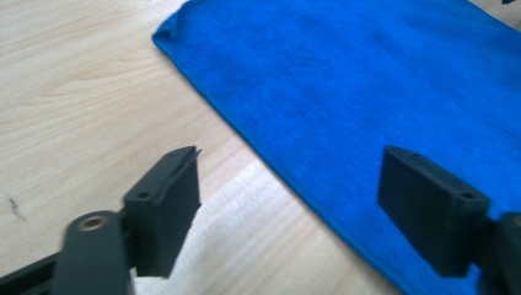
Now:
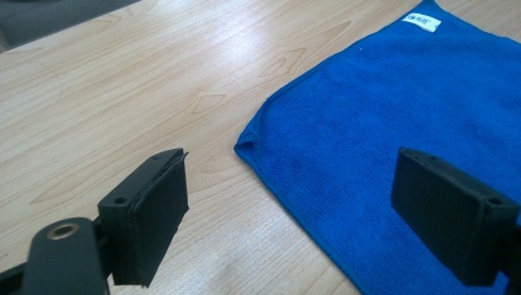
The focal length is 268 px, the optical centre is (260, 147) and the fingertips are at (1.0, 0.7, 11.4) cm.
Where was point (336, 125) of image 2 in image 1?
[256, 29]
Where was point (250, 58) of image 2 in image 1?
out of view
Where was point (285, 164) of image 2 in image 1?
[202, 55]
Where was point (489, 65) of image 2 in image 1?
out of view
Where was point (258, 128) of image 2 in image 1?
[177, 22]
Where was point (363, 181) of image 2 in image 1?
[274, 72]
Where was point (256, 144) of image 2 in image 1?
[172, 33]
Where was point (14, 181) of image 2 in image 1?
out of view
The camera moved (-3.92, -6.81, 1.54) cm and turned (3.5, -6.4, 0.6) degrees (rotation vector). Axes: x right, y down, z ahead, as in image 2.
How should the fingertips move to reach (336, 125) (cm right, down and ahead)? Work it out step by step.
Same point in image 1: (256, 29)
Lens distortion: small
With the camera's turn undone = (256, 29) rotated by (-3.5, 6.4, -0.6) degrees = (285, 48)
Shift in y = 48 - 125 = -77 px
Pixels from centre = 48 - 147 = -99 px
Depth = (focal length * move down - pixels from centre * move ahead) / shift = (268 * (-6.81) - (-99) * 1.54) / (-77) = (-1825.08 - (-152.46)) / (-77) = -1672.62 / (-77) = 21.7 cm
Right of the camera = (x - centre x) * depth / focal length = (336 - 260) * 21.7 / 268 = 6.2 cm
Down from the camera = (y - centre y) * depth / focal length = (125 - 147) * 21.7 / 268 = -1.8 cm
Offset = (right, down, depth) - fingertips = (6.2, -1.8, 21.7) - (1.0, 0.7, 11.4) = (5.2, -2.5, 10.3) cm
Would the fingertips close on that exact spot? no
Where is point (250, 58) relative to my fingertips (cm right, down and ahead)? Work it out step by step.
Same point in image 1: out of view, so can't triangulate
Depth by eye ~ 25.9 cm
Right of the camera ~ -1.1 cm
Down from the camera ~ -8.7 cm
Offset = (right, down, depth) - fingertips = (-1.1, -8.7, 25.9) - (1.0, 0.7, 11.4) = (-2.1, -9.4, 14.5) cm
Would the fingertips close on that exact spot? no
